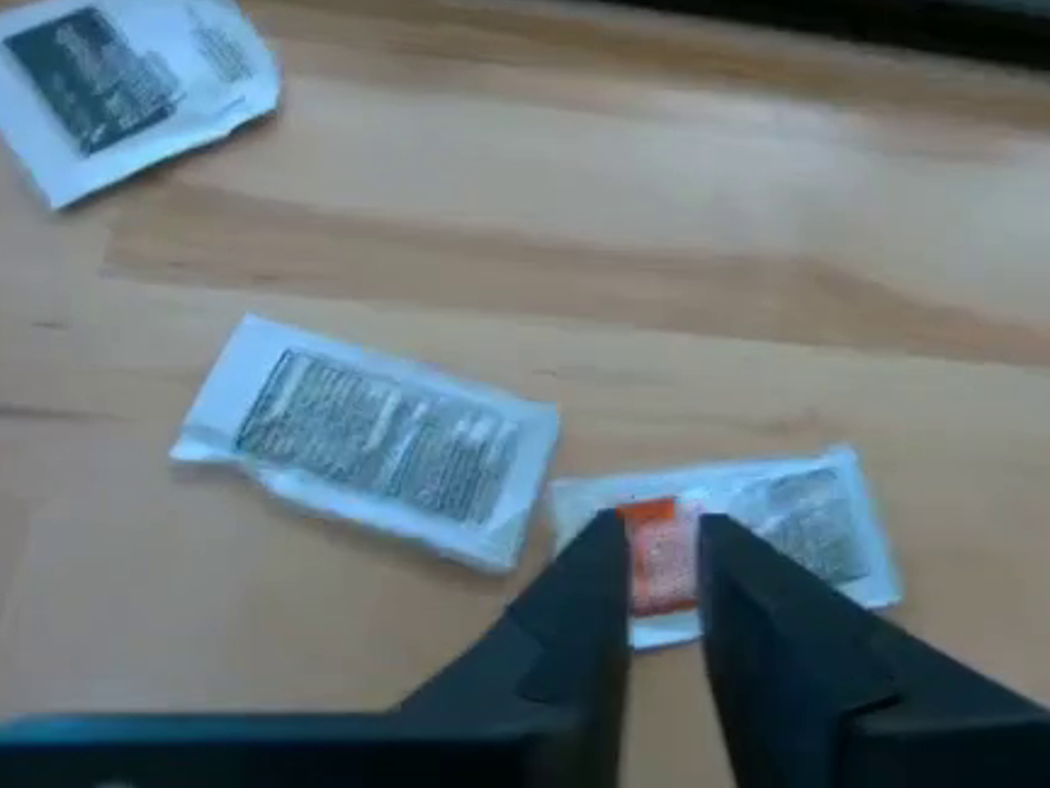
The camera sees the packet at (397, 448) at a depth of 6 in.
